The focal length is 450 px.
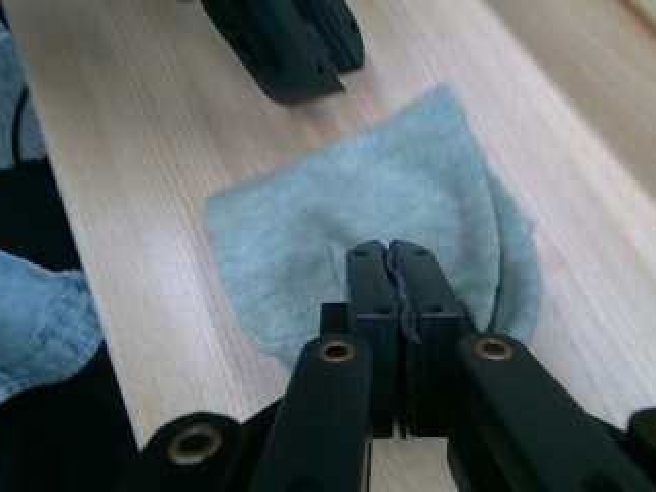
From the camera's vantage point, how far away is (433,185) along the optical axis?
0.12m

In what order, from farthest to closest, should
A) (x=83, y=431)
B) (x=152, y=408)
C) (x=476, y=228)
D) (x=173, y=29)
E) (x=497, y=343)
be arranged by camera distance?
1. (x=83, y=431)
2. (x=173, y=29)
3. (x=152, y=408)
4. (x=476, y=228)
5. (x=497, y=343)

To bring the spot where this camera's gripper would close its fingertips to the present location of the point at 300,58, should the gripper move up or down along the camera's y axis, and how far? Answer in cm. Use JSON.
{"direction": "up", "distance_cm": 5.9}

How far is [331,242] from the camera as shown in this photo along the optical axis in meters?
0.12

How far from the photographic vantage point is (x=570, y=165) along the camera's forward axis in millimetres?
146

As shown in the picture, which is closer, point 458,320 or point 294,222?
point 458,320

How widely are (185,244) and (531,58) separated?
14.2 cm

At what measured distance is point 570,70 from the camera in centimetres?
15.8

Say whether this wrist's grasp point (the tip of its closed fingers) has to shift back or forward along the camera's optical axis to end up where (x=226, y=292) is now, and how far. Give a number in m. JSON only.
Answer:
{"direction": "forward", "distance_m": 0.032}

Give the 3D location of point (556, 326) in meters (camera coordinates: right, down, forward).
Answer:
(0.068, 0.024, 0.130)

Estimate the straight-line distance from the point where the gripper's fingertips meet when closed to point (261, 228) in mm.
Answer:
38

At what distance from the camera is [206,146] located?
6.52 inches

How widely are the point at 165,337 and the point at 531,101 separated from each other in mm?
149

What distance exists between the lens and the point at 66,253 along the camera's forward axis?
267 mm

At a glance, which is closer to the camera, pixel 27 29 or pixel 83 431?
pixel 27 29

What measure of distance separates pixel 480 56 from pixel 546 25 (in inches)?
1.15

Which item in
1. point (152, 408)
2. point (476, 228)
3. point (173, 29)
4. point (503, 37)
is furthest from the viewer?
point (173, 29)

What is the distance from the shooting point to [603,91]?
0.503ft

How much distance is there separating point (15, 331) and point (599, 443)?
0.29 m

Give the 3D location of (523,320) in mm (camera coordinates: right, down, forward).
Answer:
(54, 21, 121)

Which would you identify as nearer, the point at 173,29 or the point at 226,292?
the point at 226,292

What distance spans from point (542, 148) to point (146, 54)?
15.7cm

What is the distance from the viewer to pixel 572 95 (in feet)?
0.51

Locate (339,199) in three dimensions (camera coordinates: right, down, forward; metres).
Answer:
(0.003, -0.013, 0.127)

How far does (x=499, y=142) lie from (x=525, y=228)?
0.110 ft

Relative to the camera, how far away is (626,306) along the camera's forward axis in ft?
0.42

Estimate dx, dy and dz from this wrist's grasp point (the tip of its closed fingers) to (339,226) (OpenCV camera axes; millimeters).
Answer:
(-11, -12, 9)
